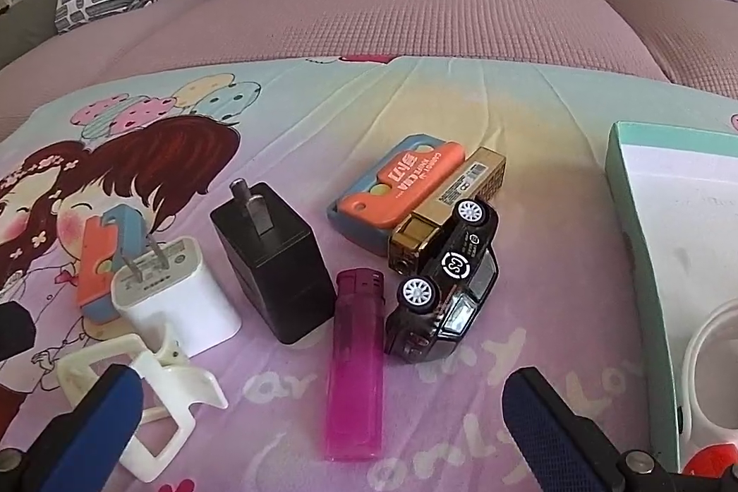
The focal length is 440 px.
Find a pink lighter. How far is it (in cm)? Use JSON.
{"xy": [352, 435], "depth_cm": 13.7}
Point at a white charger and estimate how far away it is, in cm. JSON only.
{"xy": [168, 286], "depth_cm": 15.7}
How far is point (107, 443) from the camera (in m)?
0.083
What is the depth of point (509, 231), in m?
0.187
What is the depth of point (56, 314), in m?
0.215
